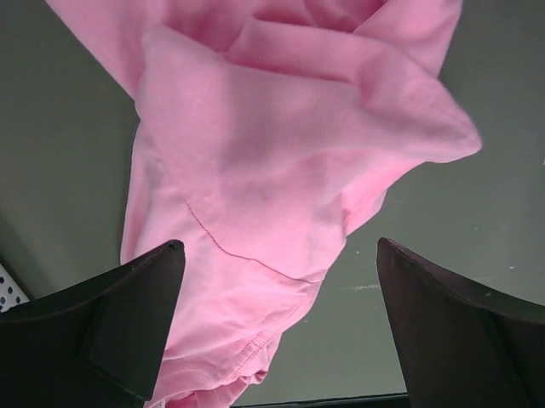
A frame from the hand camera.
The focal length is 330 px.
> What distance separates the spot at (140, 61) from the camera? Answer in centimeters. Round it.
19 centimeters
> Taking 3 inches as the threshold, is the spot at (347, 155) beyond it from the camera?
yes
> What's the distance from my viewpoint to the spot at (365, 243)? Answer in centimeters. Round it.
28 centimeters
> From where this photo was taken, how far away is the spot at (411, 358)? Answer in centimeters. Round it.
11 centimeters
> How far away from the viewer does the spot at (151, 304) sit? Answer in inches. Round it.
4 inches
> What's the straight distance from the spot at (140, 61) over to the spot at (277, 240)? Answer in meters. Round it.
0.13 meters
